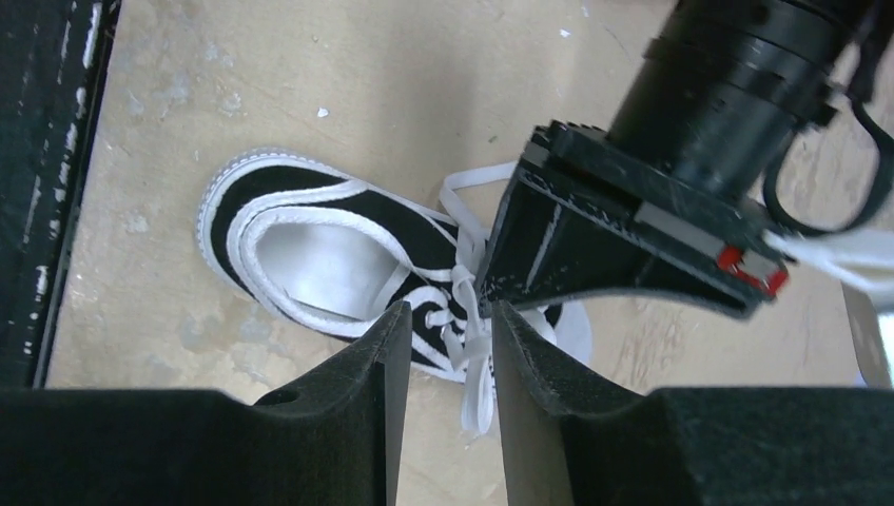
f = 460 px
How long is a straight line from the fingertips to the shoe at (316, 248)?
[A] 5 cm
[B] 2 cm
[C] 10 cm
[C]
